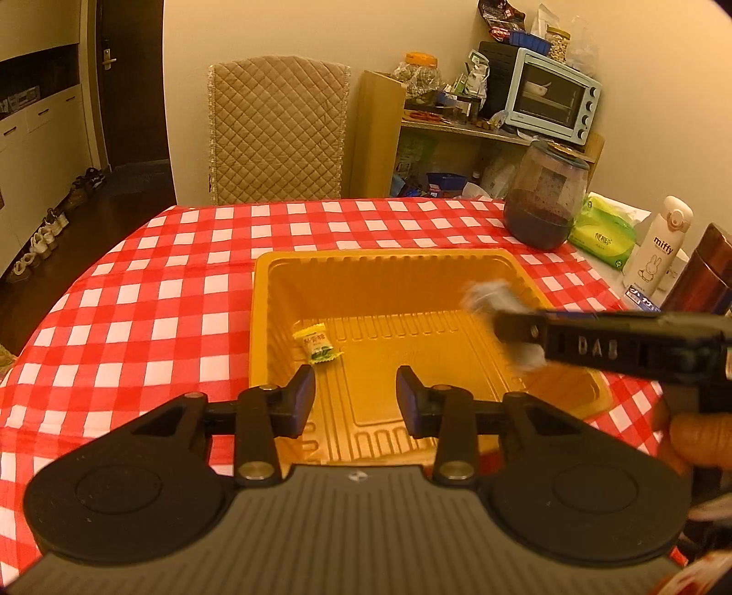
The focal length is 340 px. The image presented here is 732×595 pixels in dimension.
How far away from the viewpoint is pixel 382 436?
25.1cm

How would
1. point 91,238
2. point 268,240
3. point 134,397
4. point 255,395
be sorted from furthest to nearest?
point 91,238 → point 268,240 → point 134,397 → point 255,395

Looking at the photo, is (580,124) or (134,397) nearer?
(134,397)

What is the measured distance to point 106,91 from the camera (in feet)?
6.239

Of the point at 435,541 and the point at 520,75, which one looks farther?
the point at 520,75

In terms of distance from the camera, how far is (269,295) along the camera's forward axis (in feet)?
0.900

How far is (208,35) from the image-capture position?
2.778ft

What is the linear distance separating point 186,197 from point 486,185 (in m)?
1.225

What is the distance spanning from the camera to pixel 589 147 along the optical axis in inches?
42.27

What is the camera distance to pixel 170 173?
2.294m

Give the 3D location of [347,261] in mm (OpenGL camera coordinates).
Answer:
(-9, 26, -321)

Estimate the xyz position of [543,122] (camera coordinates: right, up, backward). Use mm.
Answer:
(686, 611, -1011)

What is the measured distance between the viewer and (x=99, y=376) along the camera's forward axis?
247mm

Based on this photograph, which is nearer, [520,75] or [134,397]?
[134,397]

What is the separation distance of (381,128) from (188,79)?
716 mm

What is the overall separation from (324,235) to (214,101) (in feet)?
2.289

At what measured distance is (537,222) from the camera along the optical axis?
469mm

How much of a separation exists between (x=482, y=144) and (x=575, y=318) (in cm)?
140.2

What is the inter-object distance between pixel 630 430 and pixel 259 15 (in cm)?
138.4

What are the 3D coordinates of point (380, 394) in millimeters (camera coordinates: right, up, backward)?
(20, -91, -283)

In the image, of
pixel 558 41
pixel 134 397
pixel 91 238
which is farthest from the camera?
pixel 91 238

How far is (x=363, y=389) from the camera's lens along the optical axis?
285mm

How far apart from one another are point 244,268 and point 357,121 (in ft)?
3.289
